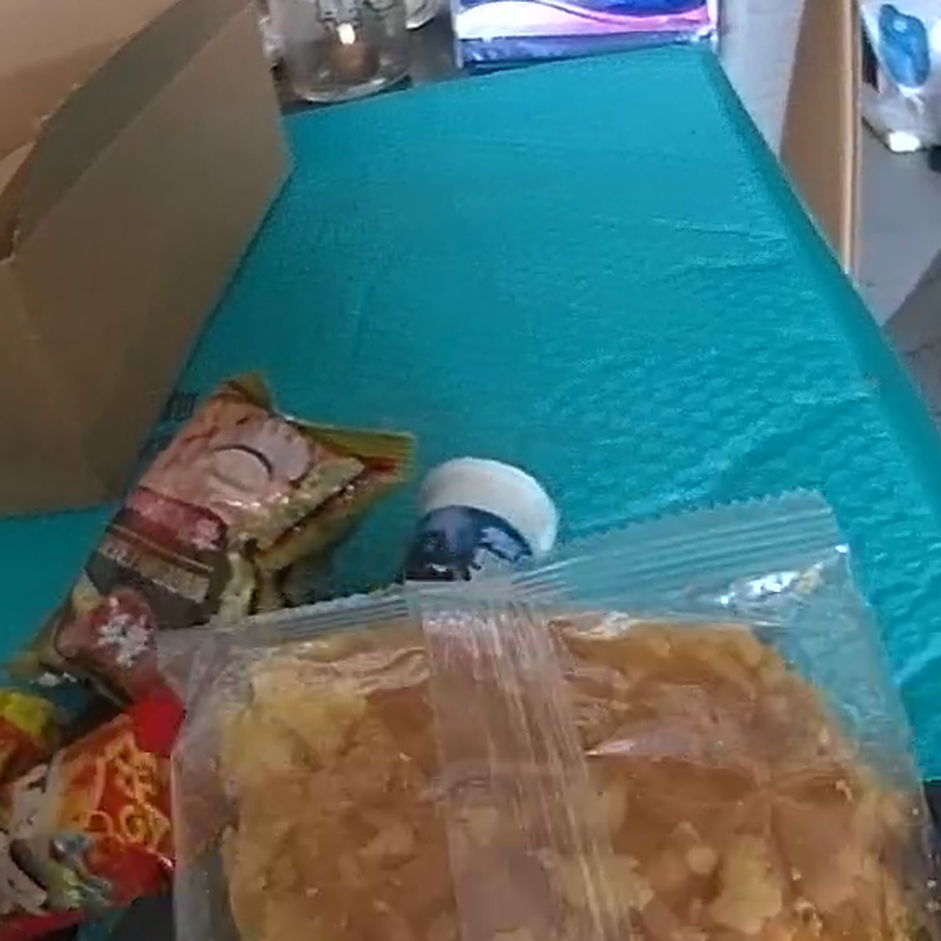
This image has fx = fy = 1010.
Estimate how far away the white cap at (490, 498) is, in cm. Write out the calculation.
True span ≈ 3.2 cm
Edge pixels: (428, 474), (558, 524)
Span in the image = √((558 - 428)² + (524 - 474)²) = 139 px
Depth = focal length · true span / span in the image = 1010 · 3.2 / 139 = 23.3 cm
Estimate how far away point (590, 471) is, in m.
0.271
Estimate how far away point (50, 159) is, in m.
0.226
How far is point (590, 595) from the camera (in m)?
0.116
